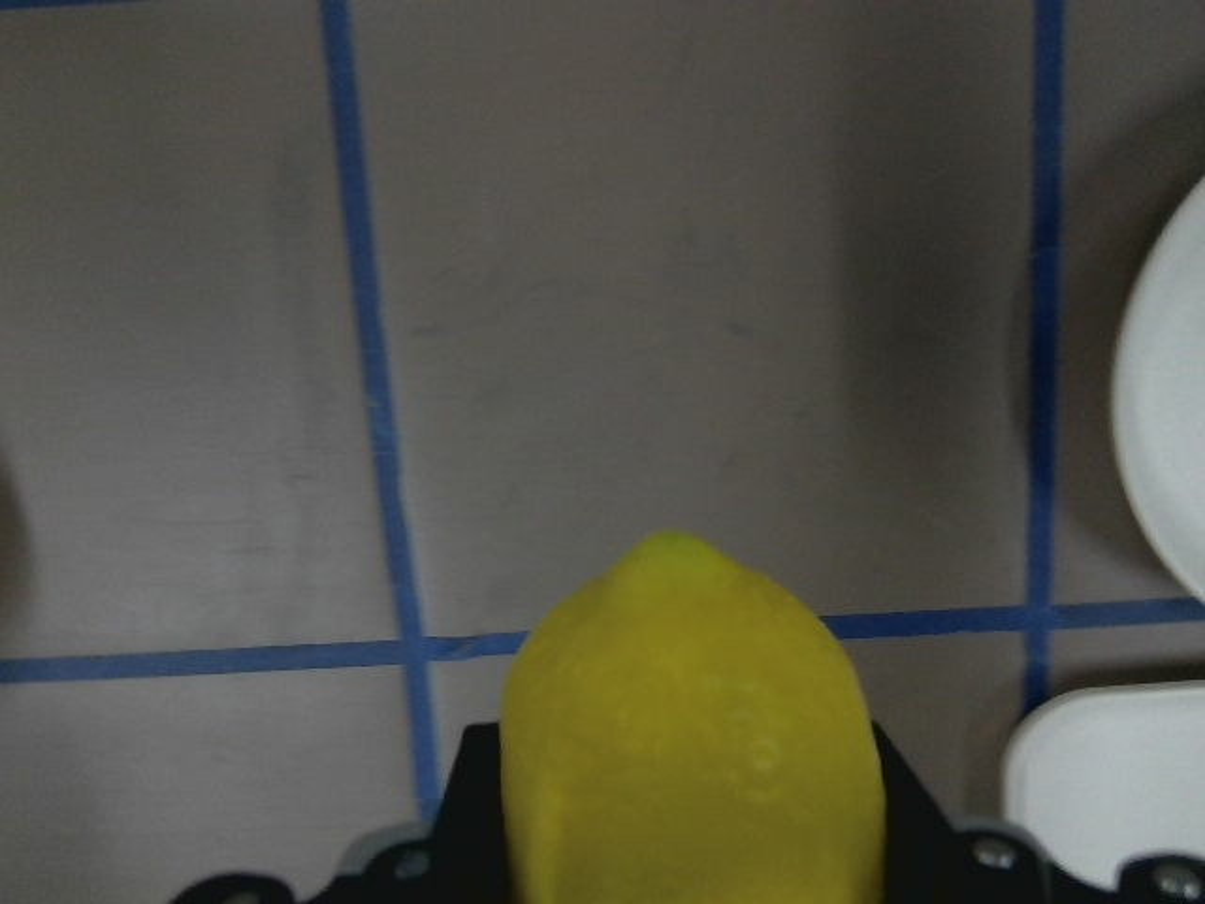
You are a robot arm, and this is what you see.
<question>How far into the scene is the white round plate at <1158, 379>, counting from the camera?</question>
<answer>30.8 centimetres</answer>
